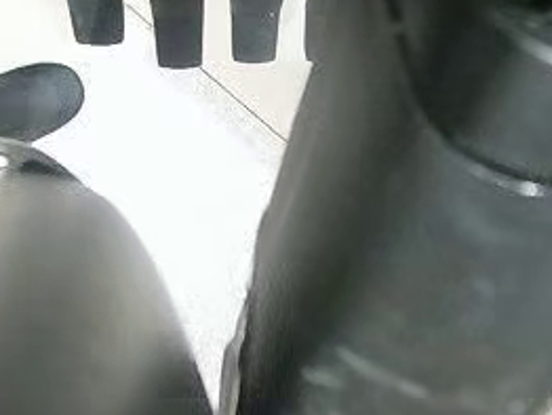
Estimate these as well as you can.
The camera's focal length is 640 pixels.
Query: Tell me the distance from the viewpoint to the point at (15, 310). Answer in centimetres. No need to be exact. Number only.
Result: 11
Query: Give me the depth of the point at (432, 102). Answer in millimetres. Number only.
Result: 52
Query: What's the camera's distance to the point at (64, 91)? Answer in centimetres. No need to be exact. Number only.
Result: 62
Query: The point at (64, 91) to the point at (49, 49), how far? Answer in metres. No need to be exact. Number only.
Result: 0.04
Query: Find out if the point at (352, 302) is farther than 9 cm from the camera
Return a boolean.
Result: False
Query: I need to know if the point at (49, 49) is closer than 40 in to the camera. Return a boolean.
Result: True
